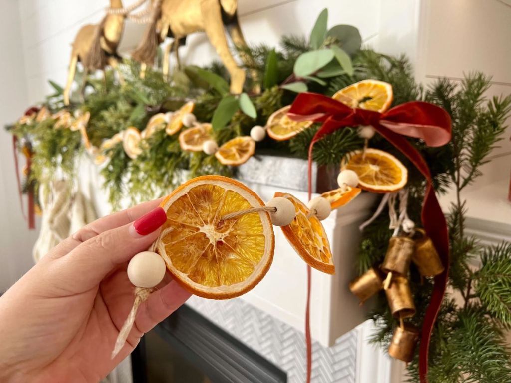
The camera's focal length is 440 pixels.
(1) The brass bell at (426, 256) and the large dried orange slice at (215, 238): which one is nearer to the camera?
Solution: large dried orange slice
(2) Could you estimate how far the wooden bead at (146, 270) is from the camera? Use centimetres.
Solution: 26.2
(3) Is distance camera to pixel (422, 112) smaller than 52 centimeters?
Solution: Yes
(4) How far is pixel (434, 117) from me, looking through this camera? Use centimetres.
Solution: 38.8
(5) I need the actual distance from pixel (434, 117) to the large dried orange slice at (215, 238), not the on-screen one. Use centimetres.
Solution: 22.7
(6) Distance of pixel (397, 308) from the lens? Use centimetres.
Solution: 42.2
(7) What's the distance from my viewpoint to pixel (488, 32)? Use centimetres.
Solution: 60.2
